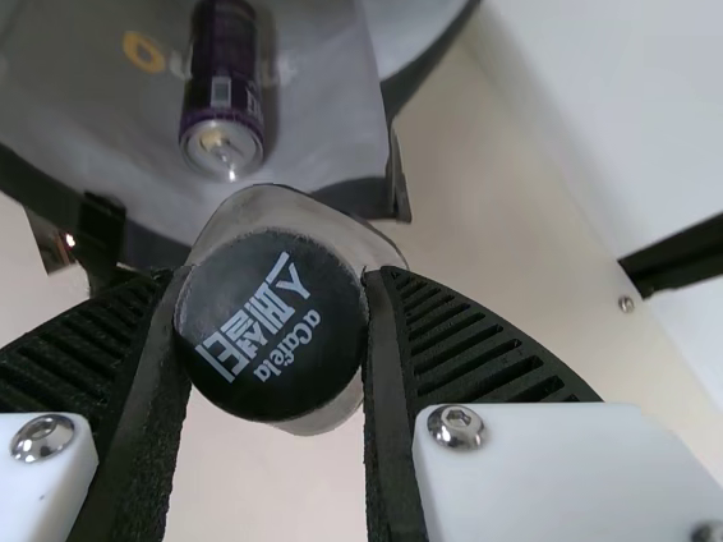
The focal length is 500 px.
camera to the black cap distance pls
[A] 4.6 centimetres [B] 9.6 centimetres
[B]

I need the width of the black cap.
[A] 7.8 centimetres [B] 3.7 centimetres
[B]

